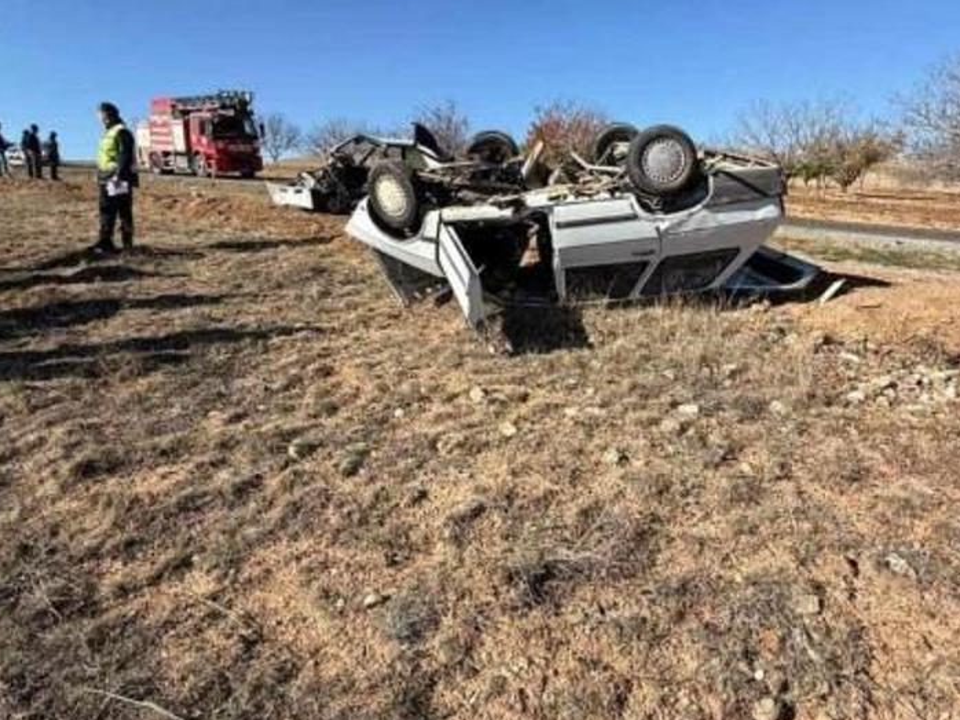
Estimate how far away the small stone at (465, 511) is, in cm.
314.8
